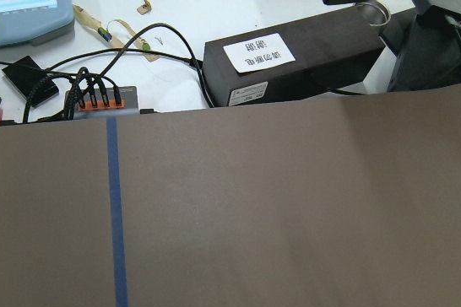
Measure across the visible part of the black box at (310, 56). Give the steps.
Physical span ≈ 23.6 cm
Endpoints: (207, 82), (380, 39)
Span in the image = √((380 − 207)² + (82 − 39)²) = 178 px
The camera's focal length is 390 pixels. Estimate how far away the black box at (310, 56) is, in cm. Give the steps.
Distance from the camera = focal length × physical span ÷ span in the image = 390 × 23.6 ÷ 178 = 51.7 cm
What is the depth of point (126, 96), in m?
0.51
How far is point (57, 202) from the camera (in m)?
0.36
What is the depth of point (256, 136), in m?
0.40
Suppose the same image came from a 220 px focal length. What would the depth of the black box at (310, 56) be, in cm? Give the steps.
Distance from the camera = focal length × physical span ÷ span in the image = 220 × 23.6 ÷ 178 = 29.2 cm
